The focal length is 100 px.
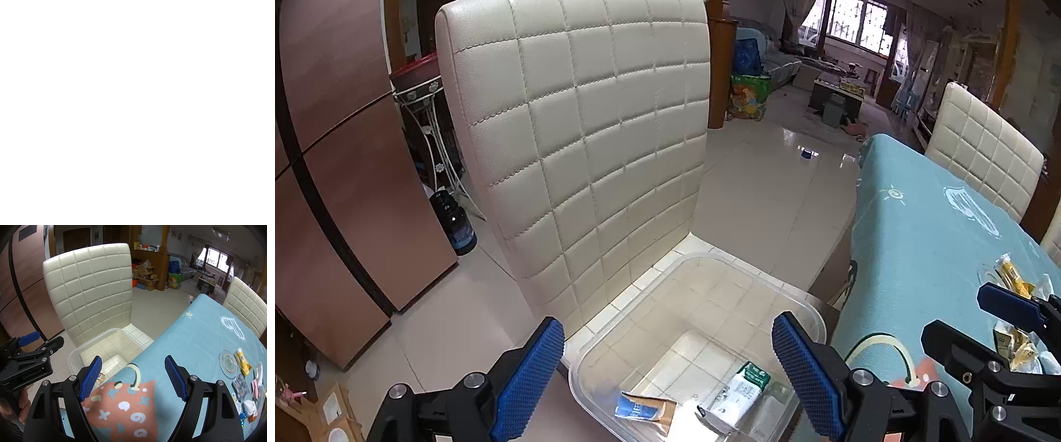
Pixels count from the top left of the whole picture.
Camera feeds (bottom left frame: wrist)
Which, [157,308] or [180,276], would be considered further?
[180,276]

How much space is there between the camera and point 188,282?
2861mm

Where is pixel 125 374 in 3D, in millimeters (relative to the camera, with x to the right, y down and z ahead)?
(-12, 74, 168)

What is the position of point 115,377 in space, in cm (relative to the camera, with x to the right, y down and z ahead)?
(-3.2, 8.0, 16.9)

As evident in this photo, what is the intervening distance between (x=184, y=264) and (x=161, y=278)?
2896 millimetres

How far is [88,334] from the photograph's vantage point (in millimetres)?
495

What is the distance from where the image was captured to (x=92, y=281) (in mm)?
361

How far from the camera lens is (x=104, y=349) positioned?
487 mm

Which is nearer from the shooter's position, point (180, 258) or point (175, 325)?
point (175, 325)

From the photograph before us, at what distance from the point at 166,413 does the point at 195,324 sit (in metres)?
0.245

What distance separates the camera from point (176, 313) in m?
1.554

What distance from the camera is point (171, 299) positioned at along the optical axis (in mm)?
1864

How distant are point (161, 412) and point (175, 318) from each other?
1.507m

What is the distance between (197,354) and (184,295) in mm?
2342

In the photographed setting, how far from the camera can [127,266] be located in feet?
1.333

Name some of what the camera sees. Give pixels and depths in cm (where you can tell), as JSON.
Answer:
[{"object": "clear crinkled wrapper", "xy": [240, 385]}, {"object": "round glass coaster", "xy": [228, 363]}, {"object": "bin", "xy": [75, 357], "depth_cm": 35.5}, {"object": "yellow wrapper", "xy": [243, 361]}, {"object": "pink scrap", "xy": [255, 388]}]

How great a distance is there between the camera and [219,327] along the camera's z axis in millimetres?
257
